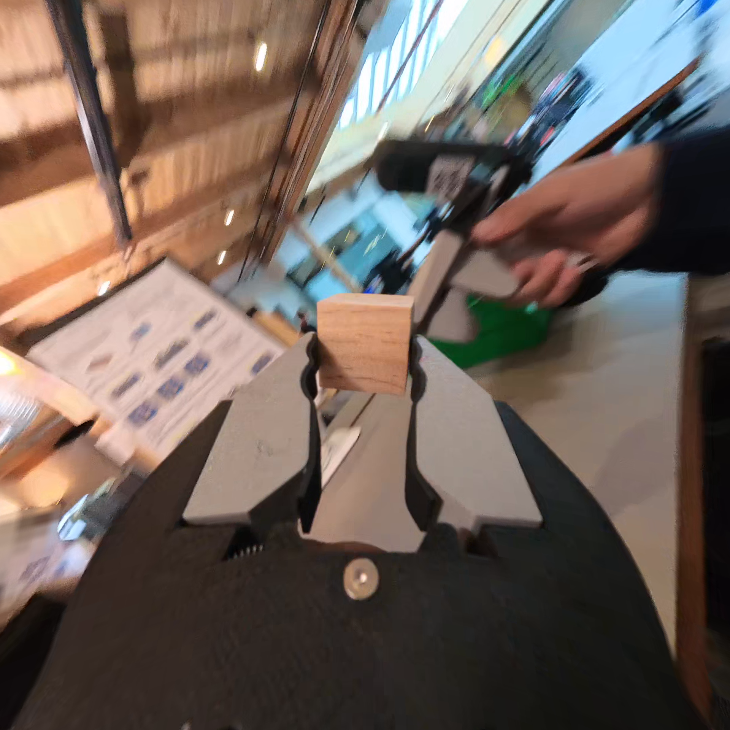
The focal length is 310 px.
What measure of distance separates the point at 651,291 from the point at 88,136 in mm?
3350

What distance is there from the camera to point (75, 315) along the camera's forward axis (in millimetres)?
570

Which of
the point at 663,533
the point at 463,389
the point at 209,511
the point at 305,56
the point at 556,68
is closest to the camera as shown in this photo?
the point at 209,511

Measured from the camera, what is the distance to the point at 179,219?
13.466 ft

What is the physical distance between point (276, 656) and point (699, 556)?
0.249 m

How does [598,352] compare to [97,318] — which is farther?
[97,318]

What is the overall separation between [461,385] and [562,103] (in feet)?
15.453

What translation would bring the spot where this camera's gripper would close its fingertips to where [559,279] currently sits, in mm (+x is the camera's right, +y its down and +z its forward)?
(138, -46, 65)

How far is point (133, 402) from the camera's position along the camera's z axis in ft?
1.723

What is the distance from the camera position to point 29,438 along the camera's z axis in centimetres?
499.6

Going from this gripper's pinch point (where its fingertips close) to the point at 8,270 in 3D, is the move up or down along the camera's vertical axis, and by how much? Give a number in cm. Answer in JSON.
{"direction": "up", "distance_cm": 93.1}

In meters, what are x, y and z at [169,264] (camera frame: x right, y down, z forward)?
(-0.417, -0.214, 0.653)

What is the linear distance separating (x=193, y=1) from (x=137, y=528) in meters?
4.083

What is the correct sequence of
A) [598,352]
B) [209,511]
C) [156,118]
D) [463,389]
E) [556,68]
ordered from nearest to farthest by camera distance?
[209,511], [463,389], [598,352], [156,118], [556,68]

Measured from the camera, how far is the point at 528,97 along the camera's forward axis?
4.778 metres

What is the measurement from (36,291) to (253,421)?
4.704 m

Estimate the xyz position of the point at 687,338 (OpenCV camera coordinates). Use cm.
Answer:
(28.2, -2.3, 26.7)

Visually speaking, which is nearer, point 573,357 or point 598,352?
point 598,352

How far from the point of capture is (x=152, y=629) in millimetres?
44

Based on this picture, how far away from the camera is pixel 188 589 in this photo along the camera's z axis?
49mm

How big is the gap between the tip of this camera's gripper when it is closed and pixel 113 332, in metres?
0.628

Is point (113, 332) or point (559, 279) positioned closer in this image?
point (559, 279)

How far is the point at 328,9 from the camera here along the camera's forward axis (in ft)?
11.760

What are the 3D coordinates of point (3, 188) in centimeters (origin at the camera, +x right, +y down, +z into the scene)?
(-272.4, -132.8, 230.8)

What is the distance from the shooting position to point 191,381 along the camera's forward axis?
562 millimetres

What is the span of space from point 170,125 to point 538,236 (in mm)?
4228

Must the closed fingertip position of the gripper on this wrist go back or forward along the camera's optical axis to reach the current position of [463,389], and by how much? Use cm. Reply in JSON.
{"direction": "back", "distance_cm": 5.5}
